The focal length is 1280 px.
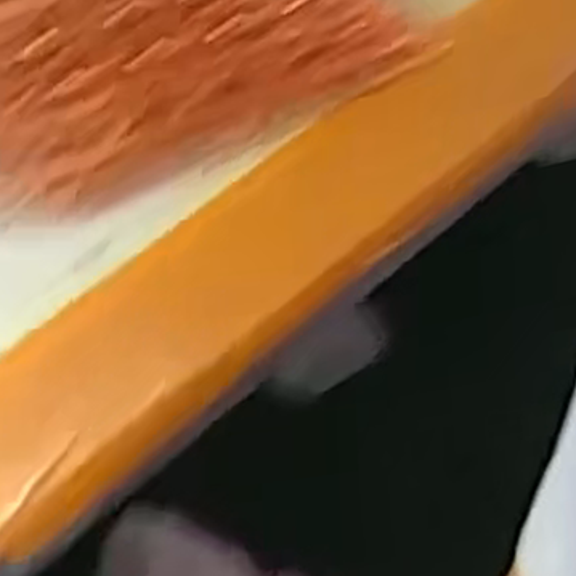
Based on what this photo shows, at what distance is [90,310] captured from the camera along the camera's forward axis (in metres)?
0.570

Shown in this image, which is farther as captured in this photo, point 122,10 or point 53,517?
point 122,10

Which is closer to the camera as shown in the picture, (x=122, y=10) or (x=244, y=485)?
(x=122, y=10)

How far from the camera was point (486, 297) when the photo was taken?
40.99 inches

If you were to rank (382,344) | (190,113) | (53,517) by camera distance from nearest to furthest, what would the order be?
1. (53,517)
2. (190,113)
3. (382,344)

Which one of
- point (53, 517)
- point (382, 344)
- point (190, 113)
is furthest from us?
point (382, 344)

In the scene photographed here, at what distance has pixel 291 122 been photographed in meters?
0.641

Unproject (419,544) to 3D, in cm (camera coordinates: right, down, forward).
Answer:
(11.3, 22.1, 110.3)

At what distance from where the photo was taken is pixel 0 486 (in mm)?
529

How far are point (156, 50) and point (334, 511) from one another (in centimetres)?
55.0

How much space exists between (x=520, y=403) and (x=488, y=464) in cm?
6.0

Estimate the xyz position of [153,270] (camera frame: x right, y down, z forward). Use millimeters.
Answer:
(-62, -8, 589)

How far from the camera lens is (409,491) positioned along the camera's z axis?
109.0 centimetres

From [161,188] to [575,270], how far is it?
52.1 cm

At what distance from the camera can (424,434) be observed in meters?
1.074

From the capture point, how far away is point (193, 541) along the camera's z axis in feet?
3.434

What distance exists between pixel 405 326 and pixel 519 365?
109 millimetres

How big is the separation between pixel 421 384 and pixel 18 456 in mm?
572

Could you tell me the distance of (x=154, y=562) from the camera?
40.93 inches

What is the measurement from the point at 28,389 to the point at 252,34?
216 mm

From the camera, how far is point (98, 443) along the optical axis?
1.809ft

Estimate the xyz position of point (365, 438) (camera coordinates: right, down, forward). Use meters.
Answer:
(0.064, 0.125, 1.064)

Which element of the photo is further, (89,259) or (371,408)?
(371,408)
